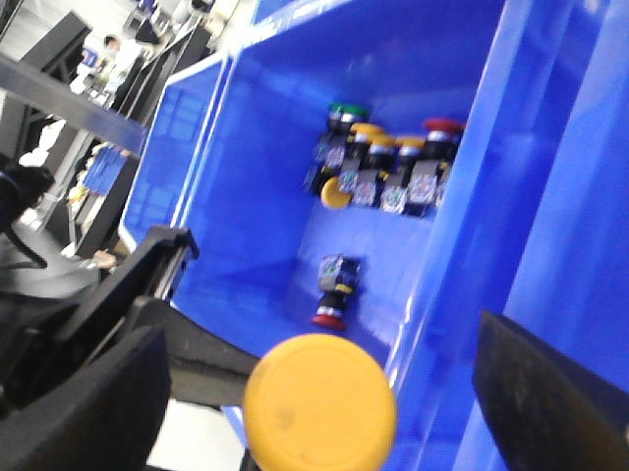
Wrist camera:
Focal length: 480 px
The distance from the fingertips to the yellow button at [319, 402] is 1.3 cm.
